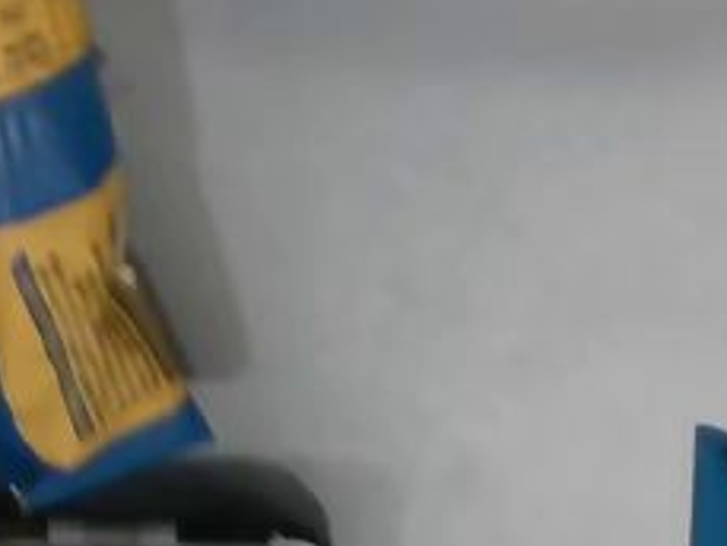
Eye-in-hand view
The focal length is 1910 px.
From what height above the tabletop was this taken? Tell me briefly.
The lens's height over the tabletop is 35.1 centimeters.
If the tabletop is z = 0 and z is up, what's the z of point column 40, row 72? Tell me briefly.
Measured up from the tabletop, point column 40, row 72 is at 3.3 centimeters.
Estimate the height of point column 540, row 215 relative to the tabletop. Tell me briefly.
Measured up from the tabletop, point column 540, row 215 is at 0.0 centimeters.
